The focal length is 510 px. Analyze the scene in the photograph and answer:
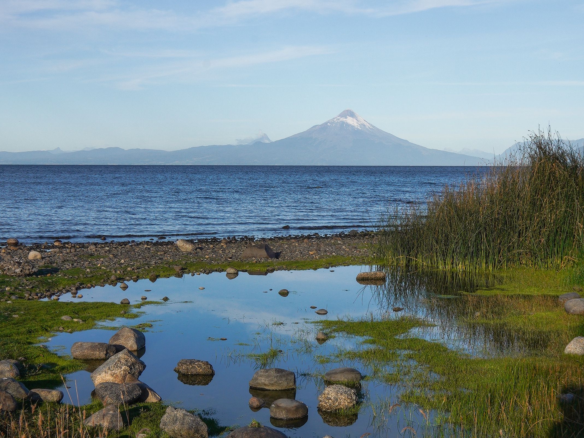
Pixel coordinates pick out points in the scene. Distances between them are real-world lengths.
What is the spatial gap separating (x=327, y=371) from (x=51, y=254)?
485 inches

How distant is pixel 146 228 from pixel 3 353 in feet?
61.5

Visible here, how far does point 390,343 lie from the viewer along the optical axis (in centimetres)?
769

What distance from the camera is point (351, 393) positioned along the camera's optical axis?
18.4 feet

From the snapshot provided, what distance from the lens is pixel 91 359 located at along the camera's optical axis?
708 cm

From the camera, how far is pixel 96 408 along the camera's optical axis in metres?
5.46

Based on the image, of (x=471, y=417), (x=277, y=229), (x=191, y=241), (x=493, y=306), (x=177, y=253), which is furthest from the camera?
(x=277, y=229)

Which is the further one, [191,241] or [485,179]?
[191,241]

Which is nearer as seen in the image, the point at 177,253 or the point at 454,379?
the point at 454,379

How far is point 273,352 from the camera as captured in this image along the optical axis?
729cm

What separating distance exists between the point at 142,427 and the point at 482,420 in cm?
335

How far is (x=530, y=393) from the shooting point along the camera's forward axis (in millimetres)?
5370

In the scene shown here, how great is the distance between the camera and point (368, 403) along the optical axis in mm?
5655

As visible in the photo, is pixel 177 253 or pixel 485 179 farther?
pixel 177 253

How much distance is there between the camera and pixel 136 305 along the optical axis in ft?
33.4

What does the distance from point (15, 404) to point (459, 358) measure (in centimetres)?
534

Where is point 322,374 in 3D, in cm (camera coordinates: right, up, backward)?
(38, -198, -650)

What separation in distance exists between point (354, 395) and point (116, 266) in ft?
33.8

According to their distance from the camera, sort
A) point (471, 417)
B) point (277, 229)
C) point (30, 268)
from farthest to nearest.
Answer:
1. point (277, 229)
2. point (30, 268)
3. point (471, 417)

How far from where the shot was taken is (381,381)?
6.28 m

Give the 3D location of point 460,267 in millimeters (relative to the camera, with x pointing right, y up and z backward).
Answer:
(4152, -1204, -12539)

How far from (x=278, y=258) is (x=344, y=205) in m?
23.6

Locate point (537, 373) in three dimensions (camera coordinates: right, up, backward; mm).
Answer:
(2832, -1784, -5877)
